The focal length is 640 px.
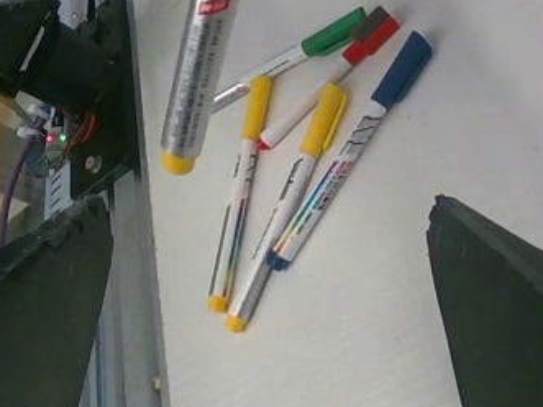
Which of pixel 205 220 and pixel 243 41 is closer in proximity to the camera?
pixel 205 220

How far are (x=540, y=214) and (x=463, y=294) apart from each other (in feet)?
0.497

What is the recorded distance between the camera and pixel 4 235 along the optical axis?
531mm

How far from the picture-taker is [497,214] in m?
0.270

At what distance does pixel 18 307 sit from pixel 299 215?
238mm

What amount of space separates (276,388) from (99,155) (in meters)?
0.249

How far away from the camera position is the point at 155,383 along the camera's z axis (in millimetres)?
377

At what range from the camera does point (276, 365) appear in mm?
321

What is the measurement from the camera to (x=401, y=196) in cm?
30.4

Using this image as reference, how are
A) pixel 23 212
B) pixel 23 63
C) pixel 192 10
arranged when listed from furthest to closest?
pixel 23 212 → pixel 23 63 → pixel 192 10

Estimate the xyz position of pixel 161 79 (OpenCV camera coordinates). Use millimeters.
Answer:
(-83, -94, 475)

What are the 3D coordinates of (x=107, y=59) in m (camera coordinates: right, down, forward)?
(-0.133, -0.116, 0.509)

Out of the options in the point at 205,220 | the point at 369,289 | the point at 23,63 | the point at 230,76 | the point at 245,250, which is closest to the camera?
the point at 369,289

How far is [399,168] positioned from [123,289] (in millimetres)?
208

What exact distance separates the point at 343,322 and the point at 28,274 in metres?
0.218

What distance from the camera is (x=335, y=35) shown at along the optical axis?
355 millimetres

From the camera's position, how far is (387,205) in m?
0.308

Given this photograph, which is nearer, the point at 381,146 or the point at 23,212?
the point at 381,146

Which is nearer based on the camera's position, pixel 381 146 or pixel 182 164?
pixel 182 164

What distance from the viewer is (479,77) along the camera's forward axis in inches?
11.69

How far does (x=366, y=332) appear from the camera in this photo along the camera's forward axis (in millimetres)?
294

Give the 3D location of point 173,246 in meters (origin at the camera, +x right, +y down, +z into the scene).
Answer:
(-0.061, 0.026, 0.400)

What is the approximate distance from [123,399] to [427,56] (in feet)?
0.860
